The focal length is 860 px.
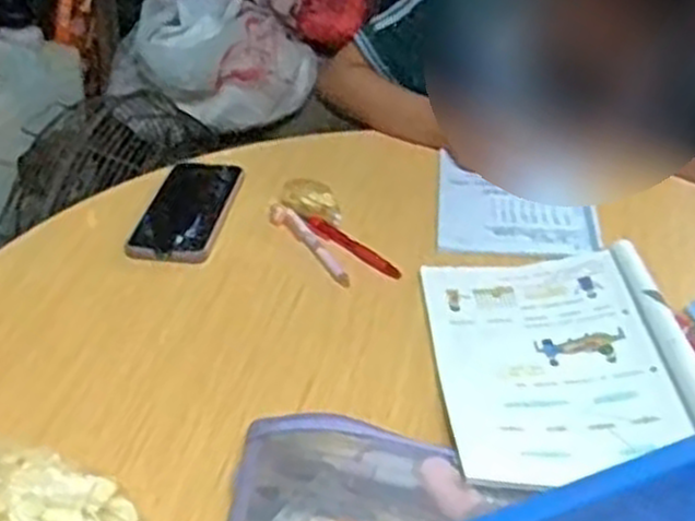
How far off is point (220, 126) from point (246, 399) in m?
0.882

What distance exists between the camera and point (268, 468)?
598 millimetres

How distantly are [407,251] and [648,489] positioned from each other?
0.402m

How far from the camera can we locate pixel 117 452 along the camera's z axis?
24.86 inches

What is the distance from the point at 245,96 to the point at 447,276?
2.554 ft

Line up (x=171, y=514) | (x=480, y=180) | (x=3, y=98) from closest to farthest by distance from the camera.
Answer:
(x=171, y=514) < (x=480, y=180) < (x=3, y=98)

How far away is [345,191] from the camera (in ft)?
3.022

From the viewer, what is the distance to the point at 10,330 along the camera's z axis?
74.5 cm

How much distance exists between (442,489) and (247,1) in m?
1.193

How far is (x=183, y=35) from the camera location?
4.799 ft

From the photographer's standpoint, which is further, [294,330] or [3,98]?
[3,98]

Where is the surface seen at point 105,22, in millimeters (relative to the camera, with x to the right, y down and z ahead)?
(-451, -445, 1618)

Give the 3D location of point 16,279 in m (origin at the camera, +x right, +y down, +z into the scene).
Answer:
(-0.308, 0.017, 0.807)

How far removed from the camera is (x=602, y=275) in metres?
0.774

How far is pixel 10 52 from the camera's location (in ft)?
4.769

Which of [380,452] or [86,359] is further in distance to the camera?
[86,359]

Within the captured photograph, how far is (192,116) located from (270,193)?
61.0 centimetres

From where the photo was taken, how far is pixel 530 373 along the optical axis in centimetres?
68.2

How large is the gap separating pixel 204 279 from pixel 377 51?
41.6cm

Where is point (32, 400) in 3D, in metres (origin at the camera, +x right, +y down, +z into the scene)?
(-0.244, 0.108, 0.671)

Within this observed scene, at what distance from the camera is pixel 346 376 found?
69.7 cm

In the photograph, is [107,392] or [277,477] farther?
[107,392]

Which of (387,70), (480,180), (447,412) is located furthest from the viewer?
(387,70)
